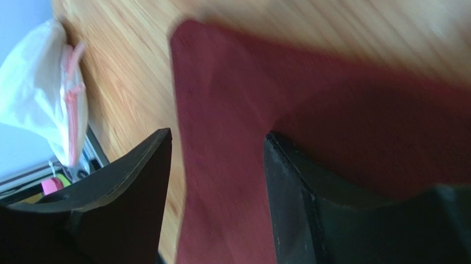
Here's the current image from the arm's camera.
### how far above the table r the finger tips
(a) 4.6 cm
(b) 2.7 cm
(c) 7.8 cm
b

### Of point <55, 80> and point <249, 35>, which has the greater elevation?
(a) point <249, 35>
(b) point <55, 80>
b

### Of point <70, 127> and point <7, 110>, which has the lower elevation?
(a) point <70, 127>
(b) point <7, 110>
a

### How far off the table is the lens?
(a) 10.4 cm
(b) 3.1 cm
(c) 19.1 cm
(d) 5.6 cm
a

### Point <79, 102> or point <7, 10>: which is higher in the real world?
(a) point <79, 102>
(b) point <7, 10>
b

